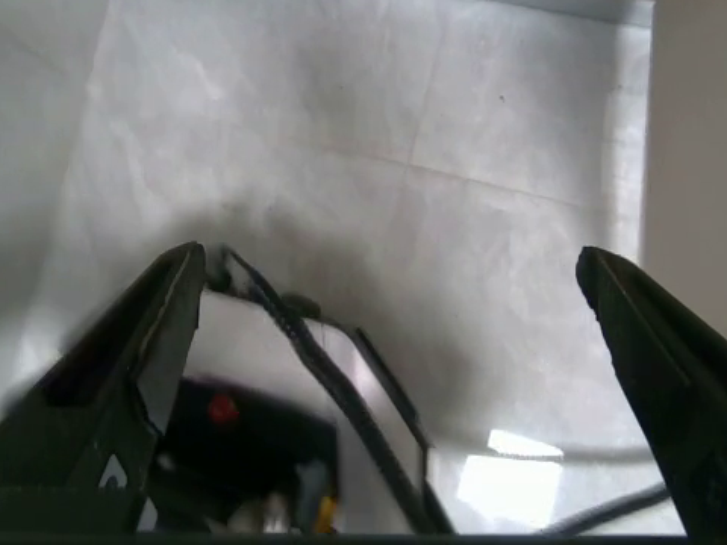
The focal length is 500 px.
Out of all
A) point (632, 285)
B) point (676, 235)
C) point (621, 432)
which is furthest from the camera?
point (621, 432)

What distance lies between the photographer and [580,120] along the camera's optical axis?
2.354 ft

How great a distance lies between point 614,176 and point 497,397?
355mm

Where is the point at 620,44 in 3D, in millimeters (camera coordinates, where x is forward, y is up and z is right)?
(716, 329, 370)

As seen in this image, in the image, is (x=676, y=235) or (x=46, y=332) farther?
(x=46, y=332)

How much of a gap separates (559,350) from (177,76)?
733 millimetres

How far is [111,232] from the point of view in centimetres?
81.5

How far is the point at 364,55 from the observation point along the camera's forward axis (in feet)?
2.523

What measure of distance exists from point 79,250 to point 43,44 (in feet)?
1.034

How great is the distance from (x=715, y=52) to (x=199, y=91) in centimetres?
69.2

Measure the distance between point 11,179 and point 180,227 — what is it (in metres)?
0.251

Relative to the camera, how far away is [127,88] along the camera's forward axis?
2.691 feet

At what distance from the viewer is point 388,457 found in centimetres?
50.1

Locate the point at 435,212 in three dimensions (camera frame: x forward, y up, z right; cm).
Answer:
(74.0, 8.9, 10.6)

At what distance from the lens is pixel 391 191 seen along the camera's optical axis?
2.466ft

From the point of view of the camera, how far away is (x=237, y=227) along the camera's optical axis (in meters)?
0.785

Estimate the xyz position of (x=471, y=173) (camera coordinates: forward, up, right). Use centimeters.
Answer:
(73.5, 14.7, 15.9)

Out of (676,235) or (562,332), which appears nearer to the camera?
(676,235)

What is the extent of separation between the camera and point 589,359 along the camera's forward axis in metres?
0.699

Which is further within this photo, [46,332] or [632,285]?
[46,332]

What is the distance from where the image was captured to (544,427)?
27.84 inches

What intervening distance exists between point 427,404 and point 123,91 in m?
0.705

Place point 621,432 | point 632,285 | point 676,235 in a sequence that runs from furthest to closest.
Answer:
1. point 621,432
2. point 676,235
3. point 632,285
